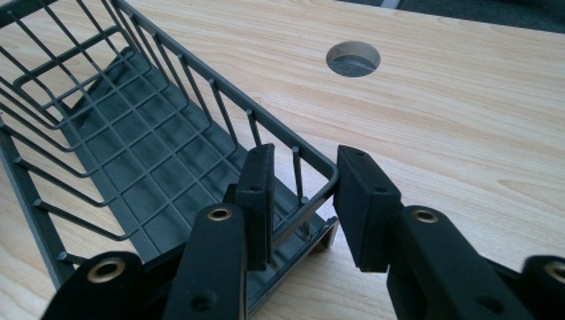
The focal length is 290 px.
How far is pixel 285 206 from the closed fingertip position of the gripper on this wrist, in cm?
8.5

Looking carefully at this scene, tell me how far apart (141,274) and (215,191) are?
0.144 metres

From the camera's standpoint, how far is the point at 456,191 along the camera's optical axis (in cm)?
19.5

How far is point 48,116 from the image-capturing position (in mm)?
244

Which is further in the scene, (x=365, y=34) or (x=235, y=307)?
(x=365, y=34)

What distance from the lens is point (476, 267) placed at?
0.182 ft

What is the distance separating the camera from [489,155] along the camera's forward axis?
0.206 meters

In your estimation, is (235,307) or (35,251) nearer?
(235,307)

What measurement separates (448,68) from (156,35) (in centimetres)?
23.4

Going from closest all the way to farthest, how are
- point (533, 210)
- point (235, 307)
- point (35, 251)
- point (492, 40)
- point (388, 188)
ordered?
point (235, 307)
point (388, 188)
point (533, 210)
point (35, 251)
point (492, 40)

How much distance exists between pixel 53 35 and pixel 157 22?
0.128 m

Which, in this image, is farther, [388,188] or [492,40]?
[492,40]

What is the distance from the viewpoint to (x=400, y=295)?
72mm

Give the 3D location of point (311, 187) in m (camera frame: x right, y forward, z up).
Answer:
(0.021, 0.208, -0.019)

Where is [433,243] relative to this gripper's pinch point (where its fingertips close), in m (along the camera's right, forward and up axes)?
(0.024, -0.050, -0.010)

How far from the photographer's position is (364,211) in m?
0.079

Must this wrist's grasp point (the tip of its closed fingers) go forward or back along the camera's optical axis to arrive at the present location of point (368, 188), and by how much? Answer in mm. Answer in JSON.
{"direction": "back", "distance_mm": 35}

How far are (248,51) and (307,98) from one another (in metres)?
0.087

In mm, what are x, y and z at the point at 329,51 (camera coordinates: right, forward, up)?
(47, 279, 106)

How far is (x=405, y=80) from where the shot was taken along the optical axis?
249 mm

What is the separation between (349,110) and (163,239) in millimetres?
172

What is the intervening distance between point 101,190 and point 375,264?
0.217 metres

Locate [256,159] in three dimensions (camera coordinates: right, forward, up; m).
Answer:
(-0.008, 0.096, 0.001)

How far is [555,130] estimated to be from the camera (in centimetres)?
21.1

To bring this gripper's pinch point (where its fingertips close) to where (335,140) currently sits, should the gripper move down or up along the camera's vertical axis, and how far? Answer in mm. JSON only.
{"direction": "up", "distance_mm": 24}

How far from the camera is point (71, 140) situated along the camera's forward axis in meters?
0.250

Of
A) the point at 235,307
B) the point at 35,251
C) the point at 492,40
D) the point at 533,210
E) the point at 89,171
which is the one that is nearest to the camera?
the point at 235,307
